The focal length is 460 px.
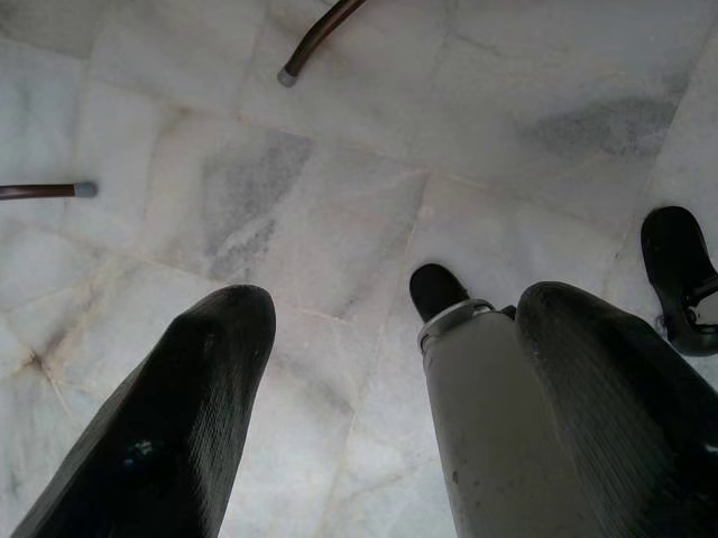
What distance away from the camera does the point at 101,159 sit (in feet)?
2.460

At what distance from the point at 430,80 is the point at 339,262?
0.293 m

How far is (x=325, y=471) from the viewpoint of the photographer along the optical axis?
68.5 cm

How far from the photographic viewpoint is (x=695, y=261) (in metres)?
0.580

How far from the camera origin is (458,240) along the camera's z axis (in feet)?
2.117

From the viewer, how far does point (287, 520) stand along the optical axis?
0.696 metres

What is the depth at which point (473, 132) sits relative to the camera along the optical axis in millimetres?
641

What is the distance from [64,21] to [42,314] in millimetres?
509

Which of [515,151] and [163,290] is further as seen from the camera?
[163,290]

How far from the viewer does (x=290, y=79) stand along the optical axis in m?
0.675

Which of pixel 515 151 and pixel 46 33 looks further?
pixel 46 33

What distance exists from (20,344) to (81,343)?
0.389 feet

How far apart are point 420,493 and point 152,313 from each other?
497mm

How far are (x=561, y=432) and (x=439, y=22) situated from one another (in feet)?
2.235

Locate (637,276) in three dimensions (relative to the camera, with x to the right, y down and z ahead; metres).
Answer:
(0.371, 0.011, 0.610)

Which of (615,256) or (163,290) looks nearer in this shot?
(615,256)

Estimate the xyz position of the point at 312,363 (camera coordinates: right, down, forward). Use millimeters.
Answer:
(-74, 143, 684)

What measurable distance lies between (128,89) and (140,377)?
827mm

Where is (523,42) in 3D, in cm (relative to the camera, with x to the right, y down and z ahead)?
(22.5, -31.5, 63.1)

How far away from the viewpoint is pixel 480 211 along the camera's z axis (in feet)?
2.102

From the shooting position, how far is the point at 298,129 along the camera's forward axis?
68.3 cm
